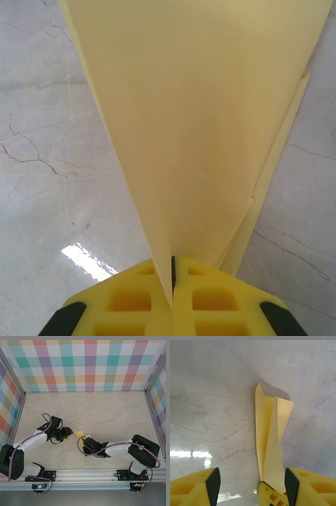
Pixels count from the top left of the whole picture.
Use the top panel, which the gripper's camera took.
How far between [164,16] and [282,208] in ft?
0.30

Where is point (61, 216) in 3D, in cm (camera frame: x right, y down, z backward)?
(-4.3, 2.0, -11.1)

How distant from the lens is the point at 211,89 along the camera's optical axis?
0.343 ft

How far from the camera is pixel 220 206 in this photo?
0.317 feet

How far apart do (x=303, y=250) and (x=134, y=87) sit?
8.7 centimetres

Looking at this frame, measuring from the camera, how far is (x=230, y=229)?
0.10m

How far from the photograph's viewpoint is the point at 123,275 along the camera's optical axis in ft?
0.25

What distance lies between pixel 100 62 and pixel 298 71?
0.261 feet

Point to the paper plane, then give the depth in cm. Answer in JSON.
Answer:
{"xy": [192, 126], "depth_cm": 10.4}

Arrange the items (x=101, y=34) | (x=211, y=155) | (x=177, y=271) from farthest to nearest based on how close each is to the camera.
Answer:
(x=101, y=34) > (x=211, y=155) > (x=177, y=271)

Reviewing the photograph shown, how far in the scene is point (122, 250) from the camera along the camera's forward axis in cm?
10.3

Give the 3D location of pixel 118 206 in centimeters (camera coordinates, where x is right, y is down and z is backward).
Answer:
(-1.9, 1.5, -10.6)

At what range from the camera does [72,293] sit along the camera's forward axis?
0.10m

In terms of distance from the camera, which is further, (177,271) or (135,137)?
(135,137)

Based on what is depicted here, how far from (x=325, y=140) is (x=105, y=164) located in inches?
3.17

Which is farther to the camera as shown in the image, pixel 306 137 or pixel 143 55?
pixel 143 55

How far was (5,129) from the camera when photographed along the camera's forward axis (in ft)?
0.41

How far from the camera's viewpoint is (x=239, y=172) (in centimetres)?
9.7
